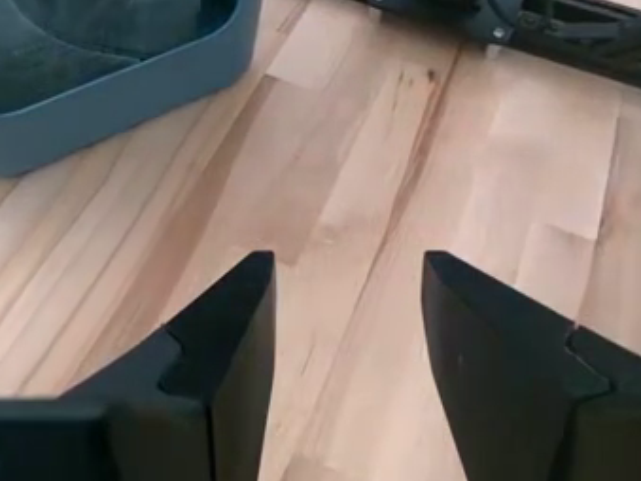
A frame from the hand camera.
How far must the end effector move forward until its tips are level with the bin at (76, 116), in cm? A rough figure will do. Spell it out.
thirty centimetres

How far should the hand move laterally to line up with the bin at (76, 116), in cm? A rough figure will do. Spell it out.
left: sixteen centimetres

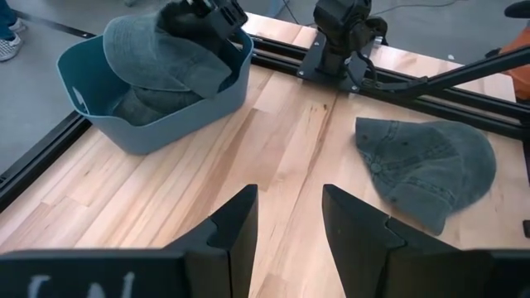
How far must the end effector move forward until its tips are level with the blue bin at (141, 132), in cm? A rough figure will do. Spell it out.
twenty-eight centimetres

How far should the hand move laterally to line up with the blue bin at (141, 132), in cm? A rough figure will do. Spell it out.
left: nineteen centimetres

